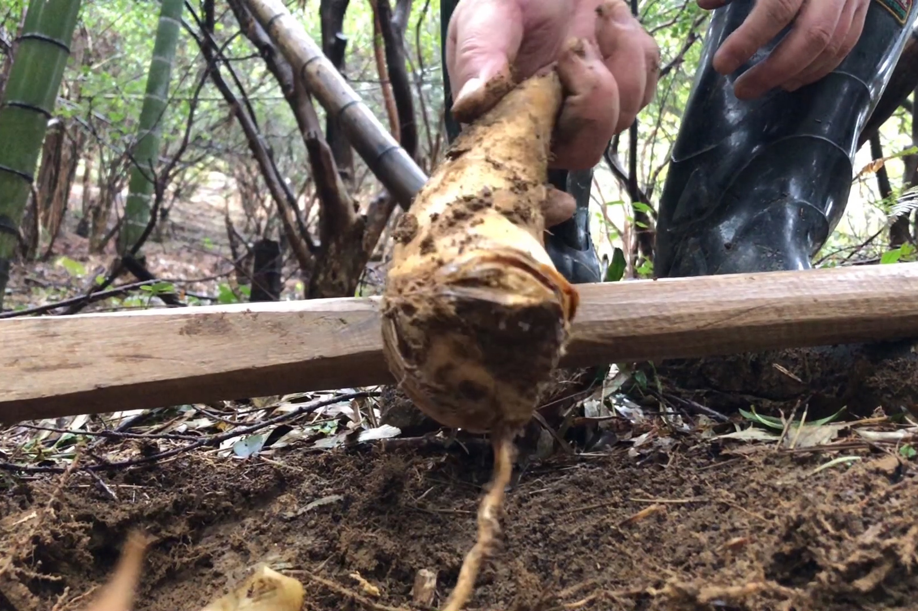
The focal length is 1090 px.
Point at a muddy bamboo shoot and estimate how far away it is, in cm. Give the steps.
Location: (480, 291)
Edges: (454, 610), (510, 93)
Apparent size = √((510 − 454)² + (610 − 93)²) = 520 px
Physical size ≈ 23.4 cm
Depth = focal length × physical size / apparent size = 1090 × 23.4 / 520 = 49.0 cm
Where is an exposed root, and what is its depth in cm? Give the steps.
Location: (485, 522)
Edges: (458, 610), (511, 436)
Apparent size = √((511 − 458)² + (610 − 436)²) = 182 px
Physical size ≈ 8.2 cm
Depth = focal length × physical size / apparent size = 1090 × 8.2 / 182 = 49.1 cm
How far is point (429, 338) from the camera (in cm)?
47.8
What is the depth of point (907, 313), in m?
0.67
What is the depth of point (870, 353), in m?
0.72
